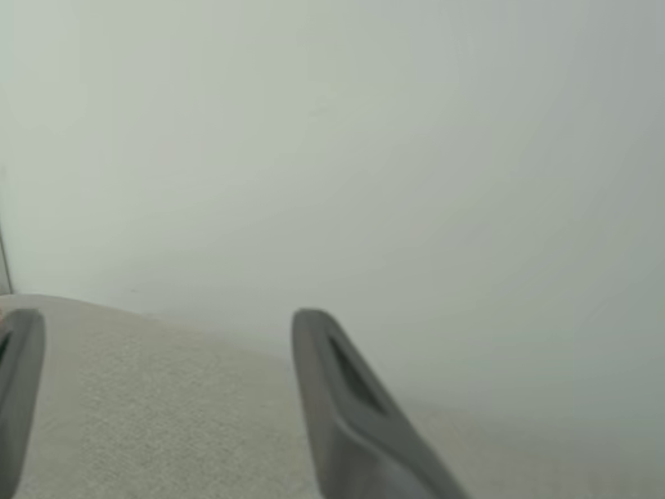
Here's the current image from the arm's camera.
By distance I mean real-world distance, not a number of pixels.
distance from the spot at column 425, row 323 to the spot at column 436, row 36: 23.6 centimeters
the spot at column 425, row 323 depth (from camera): 58.8 centimeters
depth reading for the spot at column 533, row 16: 49.0 centimeters
